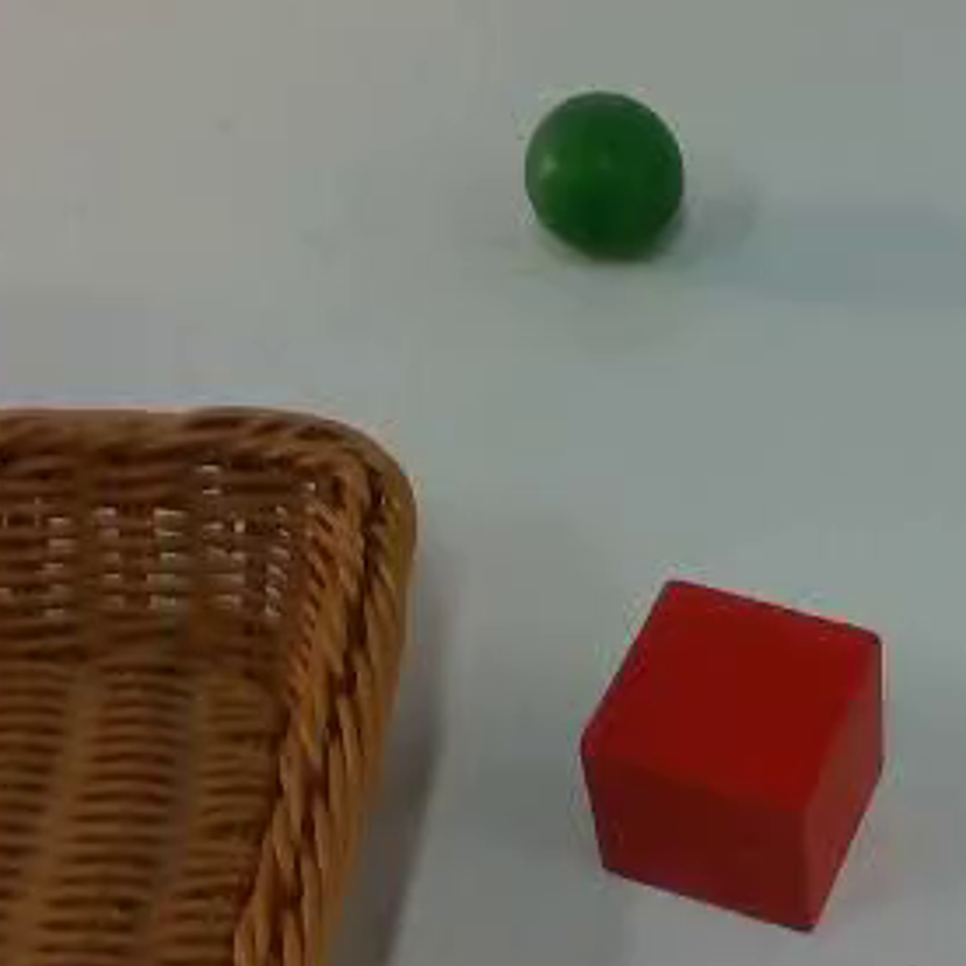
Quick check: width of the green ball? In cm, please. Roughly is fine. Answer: Maybe 4 cm.
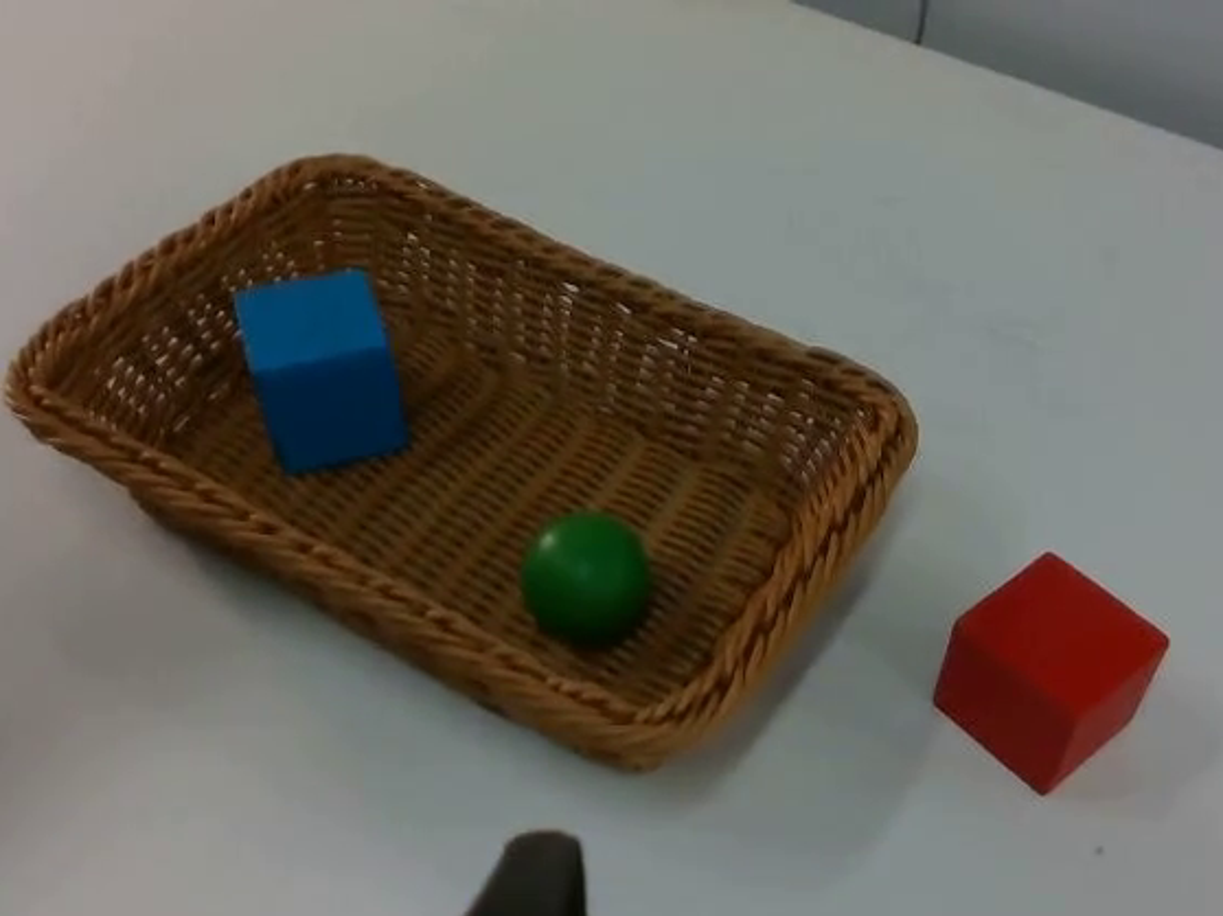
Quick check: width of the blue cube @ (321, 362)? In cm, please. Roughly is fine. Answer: Maybe 5 cm.
